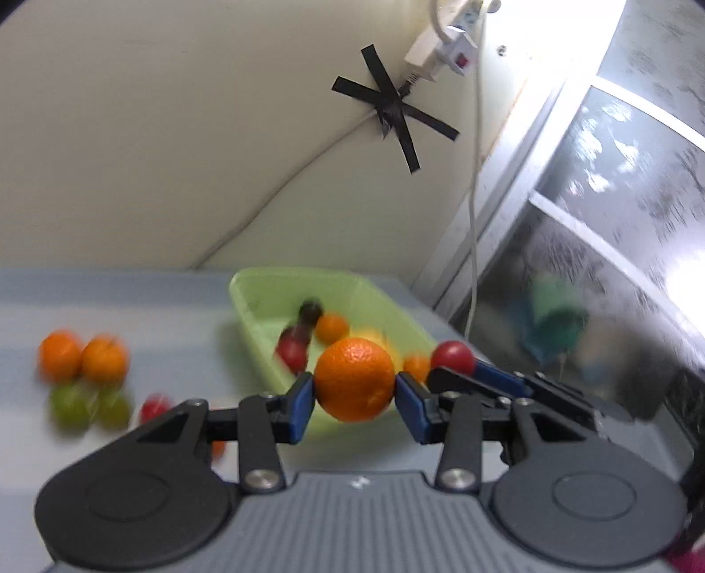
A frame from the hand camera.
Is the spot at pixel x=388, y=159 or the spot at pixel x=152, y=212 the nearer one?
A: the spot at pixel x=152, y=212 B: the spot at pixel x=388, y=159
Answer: A
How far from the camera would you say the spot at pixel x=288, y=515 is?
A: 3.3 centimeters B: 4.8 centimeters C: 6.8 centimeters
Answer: B
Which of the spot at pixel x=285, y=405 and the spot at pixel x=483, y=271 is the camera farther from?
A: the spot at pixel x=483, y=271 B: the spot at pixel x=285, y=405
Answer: A
